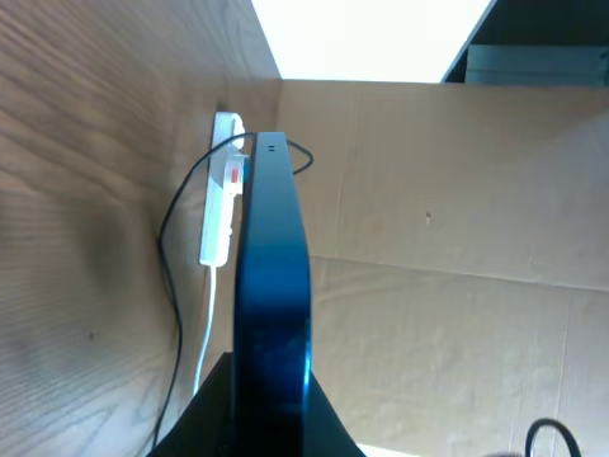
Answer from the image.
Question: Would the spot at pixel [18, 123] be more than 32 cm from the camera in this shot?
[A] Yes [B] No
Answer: B

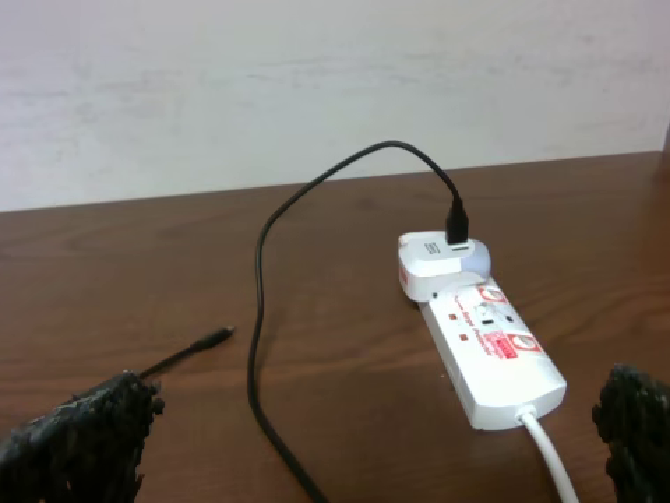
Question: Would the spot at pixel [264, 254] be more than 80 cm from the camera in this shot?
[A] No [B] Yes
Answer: A

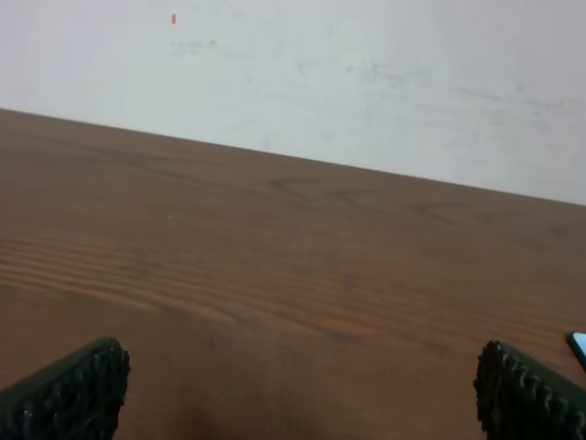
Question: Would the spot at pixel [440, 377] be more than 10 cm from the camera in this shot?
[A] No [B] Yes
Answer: B

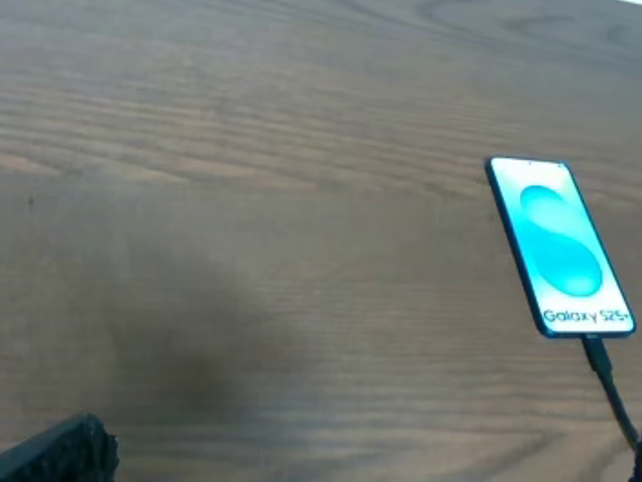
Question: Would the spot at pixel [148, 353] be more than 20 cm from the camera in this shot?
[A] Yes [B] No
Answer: A

